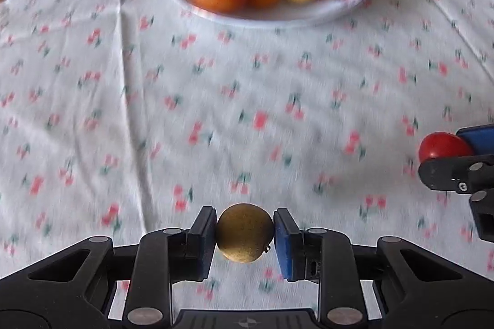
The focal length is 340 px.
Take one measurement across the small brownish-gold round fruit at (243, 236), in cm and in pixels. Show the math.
True span ≈ 2.7 cm
Endpoints: (238, 262), (250, 204)
Span in pixels = √((250 - 238)² + (262 - 204)²) = 59 px
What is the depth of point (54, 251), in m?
0.179
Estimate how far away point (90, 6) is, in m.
0.274
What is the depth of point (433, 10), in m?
0.272
